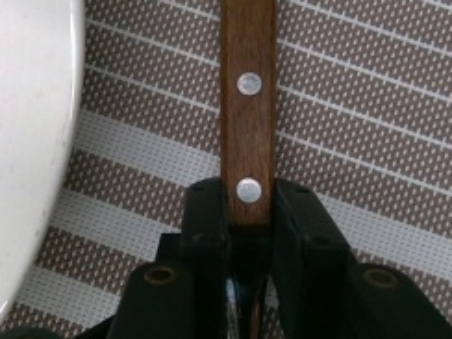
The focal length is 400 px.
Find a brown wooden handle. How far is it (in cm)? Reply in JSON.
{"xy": [243, 149], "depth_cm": 8.5}
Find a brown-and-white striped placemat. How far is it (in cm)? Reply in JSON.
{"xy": [439, 50], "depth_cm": 11.6}
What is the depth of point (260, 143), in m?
0.09
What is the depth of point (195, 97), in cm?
11.6
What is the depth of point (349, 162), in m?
0.11
